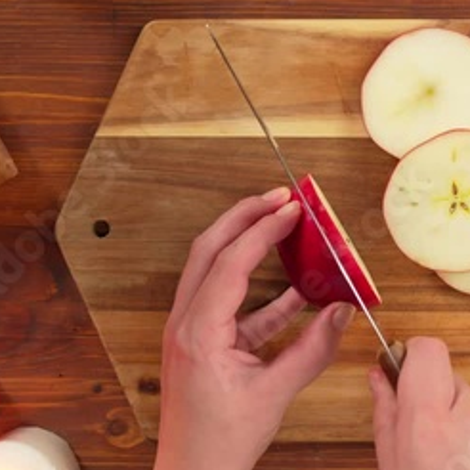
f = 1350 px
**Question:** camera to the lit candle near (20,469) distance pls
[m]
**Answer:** 0.689 m

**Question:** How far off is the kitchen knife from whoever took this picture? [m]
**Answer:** 0.636 m

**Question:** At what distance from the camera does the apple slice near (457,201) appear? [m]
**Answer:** 0.689 m

